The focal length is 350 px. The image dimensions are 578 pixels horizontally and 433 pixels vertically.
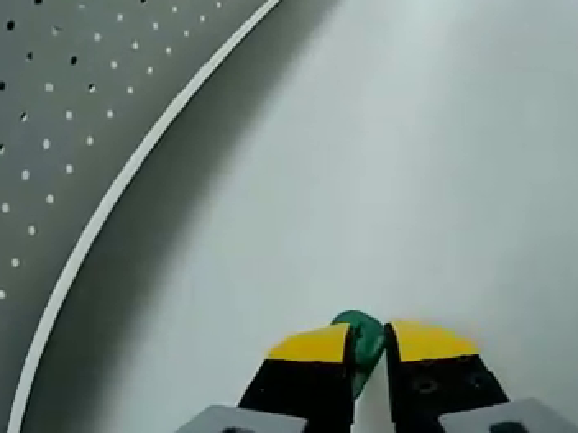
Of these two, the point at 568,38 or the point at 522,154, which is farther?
the point at 568,38

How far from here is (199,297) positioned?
186 millimetres

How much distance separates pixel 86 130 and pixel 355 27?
0.809ft

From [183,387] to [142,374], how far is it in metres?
0.030

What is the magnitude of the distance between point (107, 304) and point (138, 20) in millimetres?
203

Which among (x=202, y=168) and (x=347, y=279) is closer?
(x=347, y=279)

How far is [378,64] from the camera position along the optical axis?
24.1 cm

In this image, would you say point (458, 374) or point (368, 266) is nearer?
point (458, 374)

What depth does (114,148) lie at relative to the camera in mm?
240

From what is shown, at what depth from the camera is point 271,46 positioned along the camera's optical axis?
0.983 feet

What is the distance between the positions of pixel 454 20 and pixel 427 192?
191mm

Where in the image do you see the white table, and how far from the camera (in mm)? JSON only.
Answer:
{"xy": [462, 86], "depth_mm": 204}

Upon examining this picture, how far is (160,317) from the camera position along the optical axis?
0.614 ft

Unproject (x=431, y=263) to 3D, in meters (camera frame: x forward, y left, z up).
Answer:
(0.155, -0.066, -0.024)

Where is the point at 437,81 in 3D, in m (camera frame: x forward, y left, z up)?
(0.214, -0.102, 0.094)

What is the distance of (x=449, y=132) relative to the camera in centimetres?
18.9

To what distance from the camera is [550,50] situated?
19.5cm

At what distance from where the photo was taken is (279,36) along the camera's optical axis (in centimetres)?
30.8

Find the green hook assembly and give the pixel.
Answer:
(360, 332)
